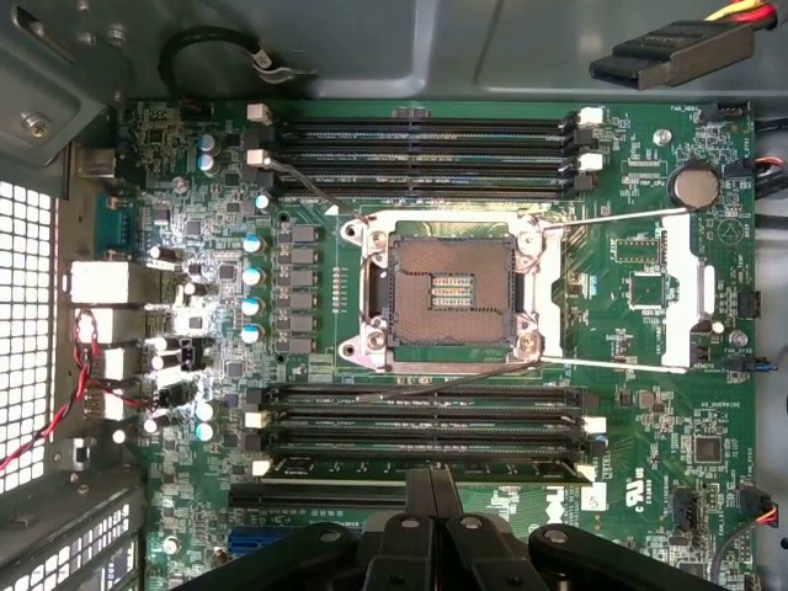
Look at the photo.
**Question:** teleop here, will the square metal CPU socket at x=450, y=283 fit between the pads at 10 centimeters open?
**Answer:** yes

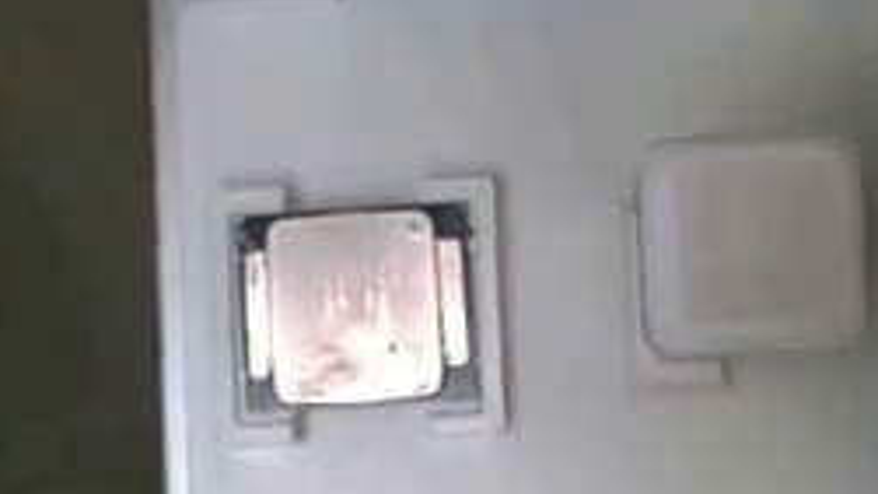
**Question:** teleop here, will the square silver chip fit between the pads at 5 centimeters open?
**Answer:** yes

